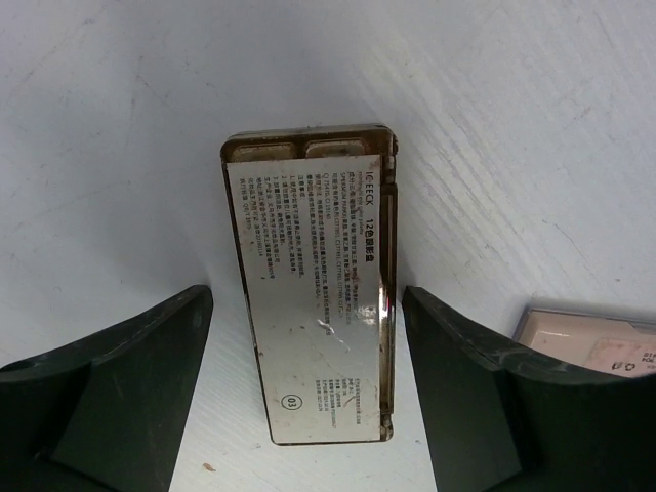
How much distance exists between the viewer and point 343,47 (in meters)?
0.12

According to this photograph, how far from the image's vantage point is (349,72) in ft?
0.39

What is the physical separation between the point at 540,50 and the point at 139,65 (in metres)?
0.12

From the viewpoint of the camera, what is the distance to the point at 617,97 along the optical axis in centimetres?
12.1

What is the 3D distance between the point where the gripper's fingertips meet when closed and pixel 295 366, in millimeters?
27

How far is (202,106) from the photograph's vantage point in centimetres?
12.3

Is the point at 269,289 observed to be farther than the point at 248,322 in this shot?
No

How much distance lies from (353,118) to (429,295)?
6.1cm

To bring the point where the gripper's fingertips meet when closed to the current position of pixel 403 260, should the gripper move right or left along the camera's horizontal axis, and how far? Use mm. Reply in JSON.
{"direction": "right", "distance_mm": 35}

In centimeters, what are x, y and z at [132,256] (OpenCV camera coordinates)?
(-6.8, 0.3, 14.6)

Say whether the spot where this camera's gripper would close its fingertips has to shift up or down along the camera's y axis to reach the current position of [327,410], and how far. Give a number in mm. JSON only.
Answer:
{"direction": "down", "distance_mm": 48}

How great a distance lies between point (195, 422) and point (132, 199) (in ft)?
0.35

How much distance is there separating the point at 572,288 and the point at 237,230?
12.5cm

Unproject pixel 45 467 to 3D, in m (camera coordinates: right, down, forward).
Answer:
(-0.046, 0.036, 0.066)

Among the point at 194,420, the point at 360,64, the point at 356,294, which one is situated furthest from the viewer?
the point at 194,420

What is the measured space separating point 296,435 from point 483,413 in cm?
11.0

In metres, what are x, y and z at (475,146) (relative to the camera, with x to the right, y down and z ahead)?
(0.049, -0.033, 0.128)

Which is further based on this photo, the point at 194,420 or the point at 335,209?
the point at 194,420

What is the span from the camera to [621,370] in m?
0.15

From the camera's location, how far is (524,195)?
135 mm

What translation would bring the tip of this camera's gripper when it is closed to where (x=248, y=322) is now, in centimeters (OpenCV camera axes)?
(-2.3, 1.2, 0.8)

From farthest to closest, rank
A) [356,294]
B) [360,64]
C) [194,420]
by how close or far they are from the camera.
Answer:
[194,420], [356,294], [360,64]

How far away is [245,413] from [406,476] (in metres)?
0.09

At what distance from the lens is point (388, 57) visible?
0.384 ft

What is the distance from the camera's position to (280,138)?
0.12 m

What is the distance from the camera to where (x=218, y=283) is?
0.15 m
